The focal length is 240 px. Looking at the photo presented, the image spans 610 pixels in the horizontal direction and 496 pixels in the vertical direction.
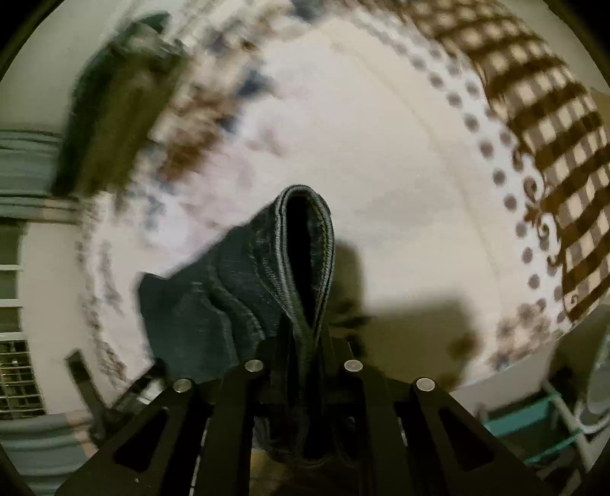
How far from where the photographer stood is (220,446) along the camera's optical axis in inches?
1.67

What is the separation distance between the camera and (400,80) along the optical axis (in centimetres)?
11.5

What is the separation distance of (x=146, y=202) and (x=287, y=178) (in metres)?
0.225

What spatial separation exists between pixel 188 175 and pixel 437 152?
22.0 centimetres

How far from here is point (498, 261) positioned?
0.327 ft

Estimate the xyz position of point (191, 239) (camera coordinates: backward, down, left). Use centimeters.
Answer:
(-20.8, -1.9, 10.7)

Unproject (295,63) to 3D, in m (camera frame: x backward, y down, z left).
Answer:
(-0.149, -0.168, 0.007)

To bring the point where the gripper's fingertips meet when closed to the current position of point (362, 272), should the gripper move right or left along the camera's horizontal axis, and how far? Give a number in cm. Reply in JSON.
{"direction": "right", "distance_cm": 3.5}

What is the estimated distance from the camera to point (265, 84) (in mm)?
162

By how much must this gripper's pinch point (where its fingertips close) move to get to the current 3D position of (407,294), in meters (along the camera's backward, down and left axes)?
(0.003, -0.016, -0.060)

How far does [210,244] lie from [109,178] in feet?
1.059

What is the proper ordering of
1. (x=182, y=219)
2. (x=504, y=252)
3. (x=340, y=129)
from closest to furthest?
(x=504, y=252) < (x=340, y=129) < (x=182, y=219)

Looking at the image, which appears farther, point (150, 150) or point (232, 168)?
point (150, 150)

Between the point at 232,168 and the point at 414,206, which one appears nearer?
the point at 414,206

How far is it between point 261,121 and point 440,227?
0.155 m

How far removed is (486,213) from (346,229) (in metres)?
0.088

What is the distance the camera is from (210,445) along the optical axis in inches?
1.65

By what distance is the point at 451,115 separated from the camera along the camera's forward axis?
104 millimetres

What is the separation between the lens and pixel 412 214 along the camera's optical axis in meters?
0.122

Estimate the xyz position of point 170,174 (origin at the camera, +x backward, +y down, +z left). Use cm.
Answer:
(-22.7, -9.8, 15.2)

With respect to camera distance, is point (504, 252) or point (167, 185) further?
point (167, 185)

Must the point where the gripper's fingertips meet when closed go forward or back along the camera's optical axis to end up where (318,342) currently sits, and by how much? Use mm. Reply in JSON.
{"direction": "back", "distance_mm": 37}

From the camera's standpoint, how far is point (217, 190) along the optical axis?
0.620 feet

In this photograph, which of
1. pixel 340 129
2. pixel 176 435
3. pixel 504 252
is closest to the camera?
pixel 176 435

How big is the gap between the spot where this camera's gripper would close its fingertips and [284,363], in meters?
0.050

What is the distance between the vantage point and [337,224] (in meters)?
0.144

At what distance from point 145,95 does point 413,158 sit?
38.1 centimetres
